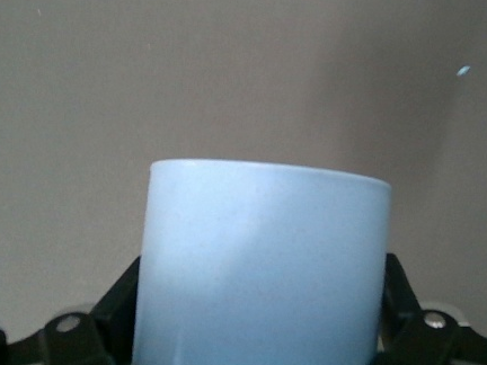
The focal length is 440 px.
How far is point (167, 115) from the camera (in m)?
0.329
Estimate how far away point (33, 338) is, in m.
0.112
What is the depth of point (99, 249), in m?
0.333
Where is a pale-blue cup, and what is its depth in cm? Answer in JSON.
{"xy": [264, 258], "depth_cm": 10.2}
